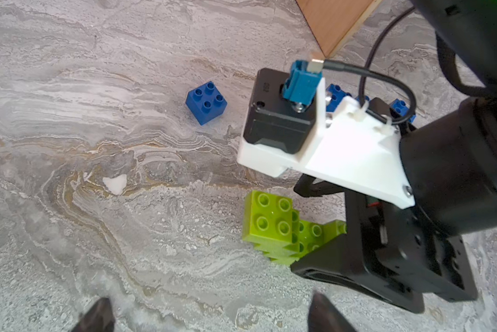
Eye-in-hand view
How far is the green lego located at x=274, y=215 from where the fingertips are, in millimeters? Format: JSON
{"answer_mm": 132}
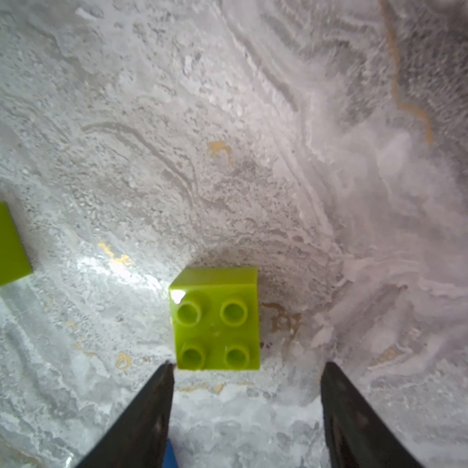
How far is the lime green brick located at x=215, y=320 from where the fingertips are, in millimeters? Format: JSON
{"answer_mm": 23}
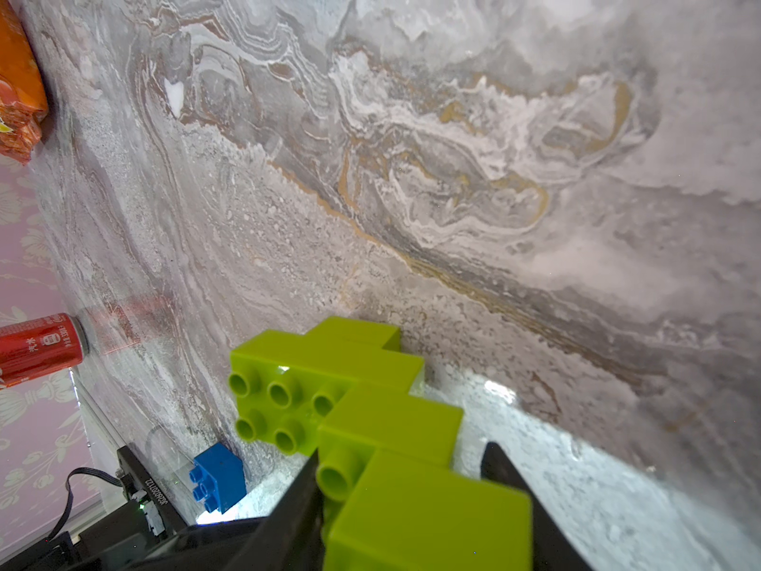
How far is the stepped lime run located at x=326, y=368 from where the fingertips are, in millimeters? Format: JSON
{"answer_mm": 35}
